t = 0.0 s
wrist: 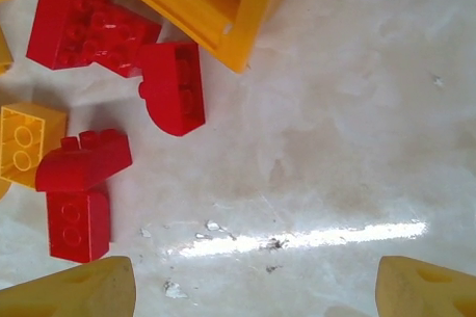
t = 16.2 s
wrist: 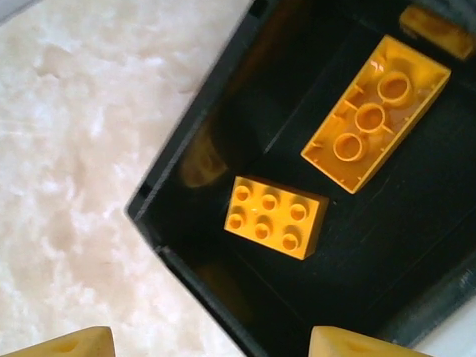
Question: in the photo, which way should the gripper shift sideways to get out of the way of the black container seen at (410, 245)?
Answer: Left

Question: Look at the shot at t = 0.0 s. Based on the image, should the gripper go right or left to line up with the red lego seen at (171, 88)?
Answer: Left

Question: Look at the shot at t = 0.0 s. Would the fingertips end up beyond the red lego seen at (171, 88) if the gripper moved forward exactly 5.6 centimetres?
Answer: No

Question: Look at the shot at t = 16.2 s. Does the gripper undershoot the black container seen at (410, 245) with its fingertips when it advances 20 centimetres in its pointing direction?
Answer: No

